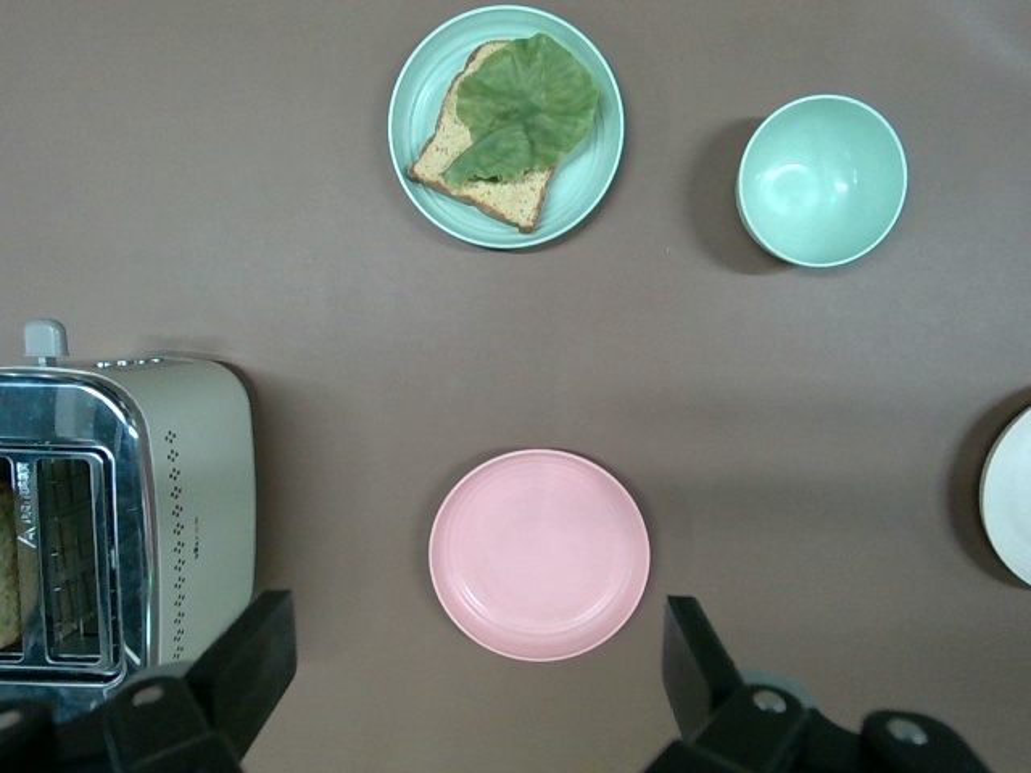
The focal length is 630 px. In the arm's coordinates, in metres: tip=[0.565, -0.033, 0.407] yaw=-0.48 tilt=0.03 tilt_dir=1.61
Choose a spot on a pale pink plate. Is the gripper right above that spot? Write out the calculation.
Pale pink plate: at (538, 540)
Where the gripper would land: (516, 432)
Offset right in the image ≈ 0.018 m
Offset up in the image ≈ -0.102 m
Image right, in the arm's axes = (cos(yaw), sin(yaw)) = (cos(-0.48), sin(-0.48)) = (0.887, -0.462)
Image up, in the arm's axes = (-sin(yaw), cos(yaw)) = (0.462, 0.887)
Move = offset right · image right + offset up · image up = 0.018 · (0.887, -0.462) + (-0.102) · (0.462, 0.887) = (-0.031, -0.099) m
Target = tip + move = (0.565, -0.033) + (-0.031, -0.099) = (0.534, -0.132) m
Length of the move = √((-0.031)² + (-0.099)²) = 0.104 m
Lined up (within 0.02 m)? 0.104 ≥ 0.02, so no
